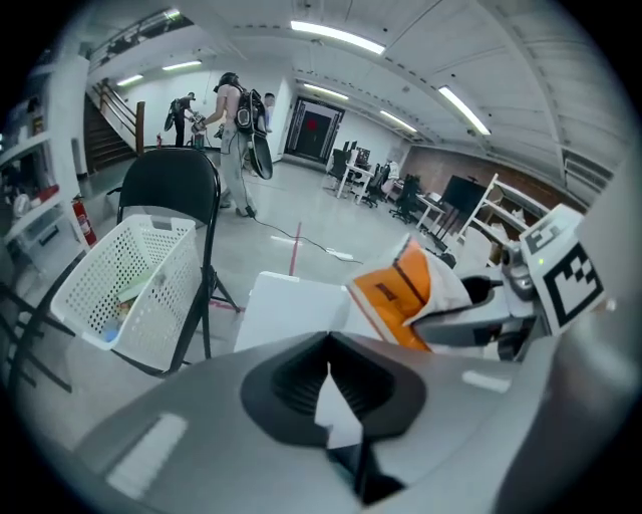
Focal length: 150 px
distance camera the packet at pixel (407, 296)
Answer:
0.13 m
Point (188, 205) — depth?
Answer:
0.32 m
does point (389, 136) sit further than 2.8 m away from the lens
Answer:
yes
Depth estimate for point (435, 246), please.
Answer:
3.01 m
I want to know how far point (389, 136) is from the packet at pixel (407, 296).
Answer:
6.48 m
